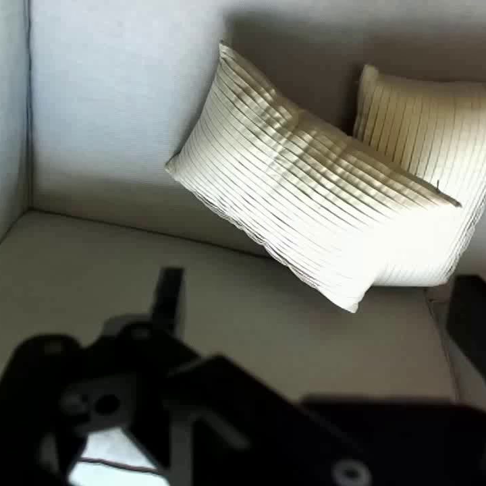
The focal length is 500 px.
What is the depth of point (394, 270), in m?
0.895
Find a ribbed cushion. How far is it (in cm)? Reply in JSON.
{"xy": [447, 127], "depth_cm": 75.9}
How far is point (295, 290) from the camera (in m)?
0.993
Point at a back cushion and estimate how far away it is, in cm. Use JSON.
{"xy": [123, 52], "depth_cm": 81.3}
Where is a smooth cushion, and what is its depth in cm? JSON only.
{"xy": [69, 274], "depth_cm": 90.7}
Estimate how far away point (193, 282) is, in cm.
94.8
